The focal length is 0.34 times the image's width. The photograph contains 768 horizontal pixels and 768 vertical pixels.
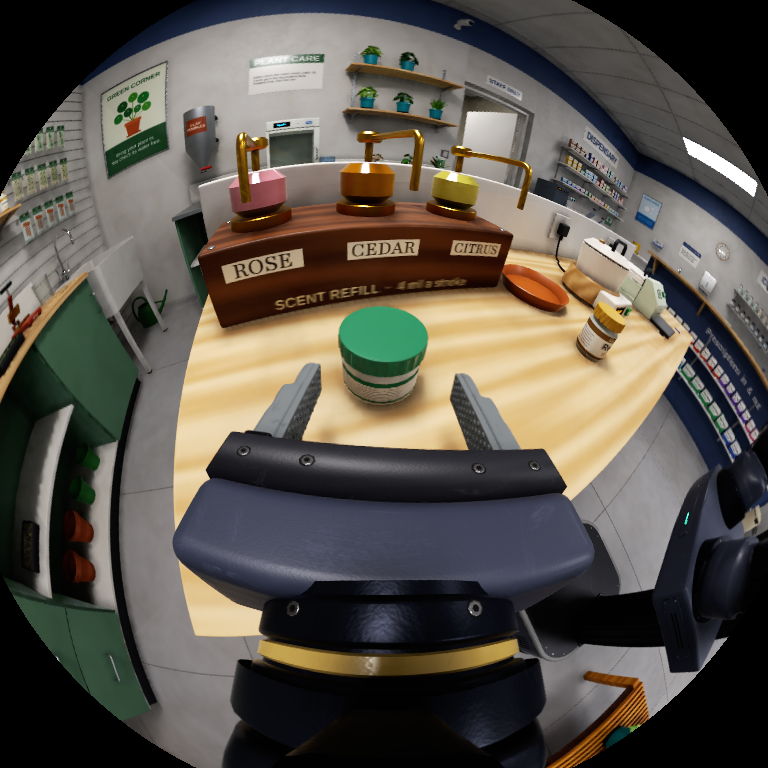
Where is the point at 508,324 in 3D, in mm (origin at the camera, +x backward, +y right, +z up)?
(-316, 169, 81)

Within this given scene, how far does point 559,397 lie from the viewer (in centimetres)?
23.8

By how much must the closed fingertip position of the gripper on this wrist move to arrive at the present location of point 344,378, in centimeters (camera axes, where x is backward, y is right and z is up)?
(-5.4, -3.6, 0.3)

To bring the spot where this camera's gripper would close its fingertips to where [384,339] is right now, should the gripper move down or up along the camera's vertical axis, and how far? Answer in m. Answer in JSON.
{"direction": "up", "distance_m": 0.031}

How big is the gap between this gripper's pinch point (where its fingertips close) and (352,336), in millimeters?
48

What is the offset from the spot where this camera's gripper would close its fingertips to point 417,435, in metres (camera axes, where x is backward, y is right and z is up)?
(-0.036, 0.024, -0.042)

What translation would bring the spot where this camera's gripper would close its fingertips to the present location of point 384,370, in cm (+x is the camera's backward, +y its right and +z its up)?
(-1.6, -0.2, 0.8)

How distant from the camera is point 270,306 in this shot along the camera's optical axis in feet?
0.905

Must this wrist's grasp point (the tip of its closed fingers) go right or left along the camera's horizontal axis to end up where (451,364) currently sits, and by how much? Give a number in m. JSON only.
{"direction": "right", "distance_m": 0.066}

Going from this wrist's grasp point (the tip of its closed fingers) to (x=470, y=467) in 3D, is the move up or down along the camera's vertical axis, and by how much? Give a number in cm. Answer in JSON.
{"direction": "down", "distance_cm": 2.6}

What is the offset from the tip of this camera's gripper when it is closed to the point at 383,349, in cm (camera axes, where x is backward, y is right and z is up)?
(-1.6, -0.3, 2.3)

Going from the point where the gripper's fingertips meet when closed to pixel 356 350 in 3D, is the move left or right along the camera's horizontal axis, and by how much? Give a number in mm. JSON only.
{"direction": "left", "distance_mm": 21}

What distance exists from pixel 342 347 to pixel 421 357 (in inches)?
2.30

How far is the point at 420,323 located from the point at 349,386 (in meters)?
0.078

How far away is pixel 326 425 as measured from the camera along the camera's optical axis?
20.0cm

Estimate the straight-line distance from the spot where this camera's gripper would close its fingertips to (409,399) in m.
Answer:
0.064

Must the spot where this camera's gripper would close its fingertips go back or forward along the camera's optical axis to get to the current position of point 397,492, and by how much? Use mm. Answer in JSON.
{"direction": "back", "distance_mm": 102}

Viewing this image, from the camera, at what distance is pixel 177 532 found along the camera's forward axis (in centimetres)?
4.0

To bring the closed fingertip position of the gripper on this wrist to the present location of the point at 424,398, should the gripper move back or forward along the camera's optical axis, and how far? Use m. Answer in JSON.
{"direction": "forward", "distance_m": 0.061}

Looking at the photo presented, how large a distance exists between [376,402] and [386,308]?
0.263 feet
